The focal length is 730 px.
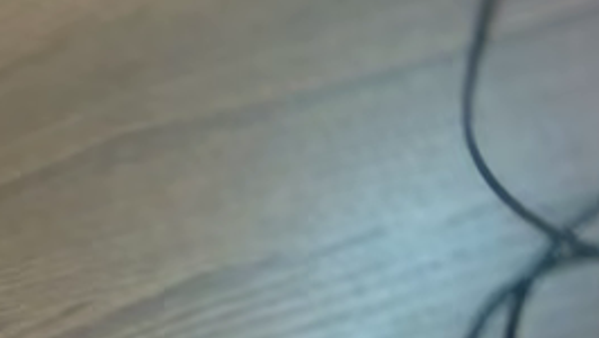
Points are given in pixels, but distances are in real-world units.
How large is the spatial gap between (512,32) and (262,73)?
0.14m

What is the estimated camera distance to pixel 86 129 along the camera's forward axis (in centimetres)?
47.4

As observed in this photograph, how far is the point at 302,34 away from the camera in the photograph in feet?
1.48

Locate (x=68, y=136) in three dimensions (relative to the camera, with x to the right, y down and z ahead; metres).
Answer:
(-0.155, -0.023, 0.476)

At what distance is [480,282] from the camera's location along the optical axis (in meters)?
0.40

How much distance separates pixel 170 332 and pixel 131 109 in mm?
146

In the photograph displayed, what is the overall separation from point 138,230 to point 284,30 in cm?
15.2

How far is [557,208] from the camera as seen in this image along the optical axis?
400mm

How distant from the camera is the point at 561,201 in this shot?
400 millimetres

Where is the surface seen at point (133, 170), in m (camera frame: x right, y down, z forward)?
(-0.106, 0.000, 0.460)

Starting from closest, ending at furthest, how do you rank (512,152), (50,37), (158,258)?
(512,152)
(158,258)
(50,37)

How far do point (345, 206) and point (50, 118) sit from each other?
209mm

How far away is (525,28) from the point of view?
42.1cm

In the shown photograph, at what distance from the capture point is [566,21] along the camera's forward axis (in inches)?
16.41

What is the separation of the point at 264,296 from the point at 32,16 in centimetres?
25.8

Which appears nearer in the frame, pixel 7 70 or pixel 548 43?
pixel 548 43

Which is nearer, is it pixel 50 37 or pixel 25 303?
pixel 25 303

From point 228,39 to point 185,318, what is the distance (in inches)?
6.86

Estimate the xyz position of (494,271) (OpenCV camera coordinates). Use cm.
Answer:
(9.8, 5.4, 40.1)

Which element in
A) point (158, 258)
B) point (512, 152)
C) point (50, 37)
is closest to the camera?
point (512, 152)

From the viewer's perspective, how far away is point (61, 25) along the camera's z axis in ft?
1.62

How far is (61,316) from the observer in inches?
17.80
